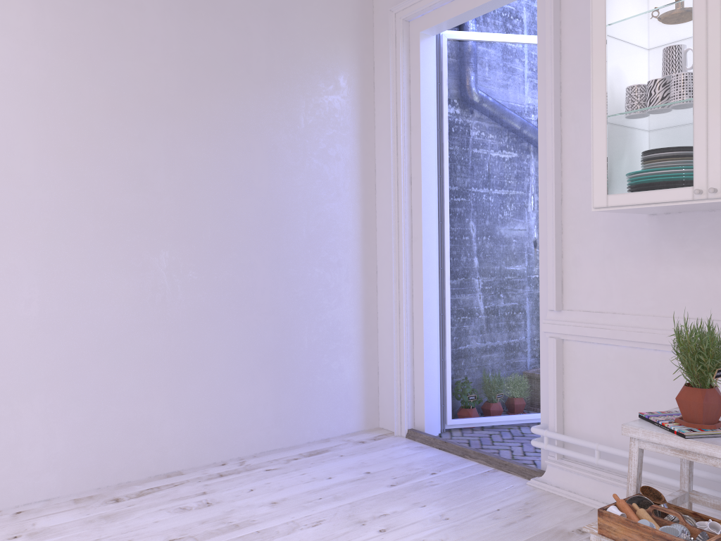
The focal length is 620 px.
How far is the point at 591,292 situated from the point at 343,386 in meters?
1.66

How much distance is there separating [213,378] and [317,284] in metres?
0.81

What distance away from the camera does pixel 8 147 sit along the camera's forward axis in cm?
273

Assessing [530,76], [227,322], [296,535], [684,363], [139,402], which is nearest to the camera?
[684,363]

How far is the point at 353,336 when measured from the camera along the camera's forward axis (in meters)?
3.84

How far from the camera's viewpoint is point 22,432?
2770mm

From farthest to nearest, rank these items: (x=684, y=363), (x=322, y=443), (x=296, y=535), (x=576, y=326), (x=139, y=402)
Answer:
(x=322, y=443), (x=139, y=402), (x=576, y=326), (x=296, y=535), (x=684, y=363)

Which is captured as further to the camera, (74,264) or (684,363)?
(74,264)

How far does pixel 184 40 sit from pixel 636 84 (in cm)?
220

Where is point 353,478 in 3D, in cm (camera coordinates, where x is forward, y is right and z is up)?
(305, -3, -102)

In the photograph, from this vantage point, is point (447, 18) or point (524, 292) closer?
point (447, 18)

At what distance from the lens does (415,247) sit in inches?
146

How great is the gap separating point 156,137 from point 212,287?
812 millimetres

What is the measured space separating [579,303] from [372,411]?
1.64m

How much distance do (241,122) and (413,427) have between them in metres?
2.03

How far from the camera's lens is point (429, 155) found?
370cm

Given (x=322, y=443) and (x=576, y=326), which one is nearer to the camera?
(x=576, y=326)

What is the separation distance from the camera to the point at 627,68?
7.04ft

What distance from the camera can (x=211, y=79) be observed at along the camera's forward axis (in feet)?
10.8

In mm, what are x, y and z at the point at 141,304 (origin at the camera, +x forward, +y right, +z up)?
(3077, -1077, -168)

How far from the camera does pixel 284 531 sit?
2.47 metres

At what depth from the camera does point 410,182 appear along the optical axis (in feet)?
12.2

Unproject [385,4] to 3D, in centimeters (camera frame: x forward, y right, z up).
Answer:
(381, 15, 162)
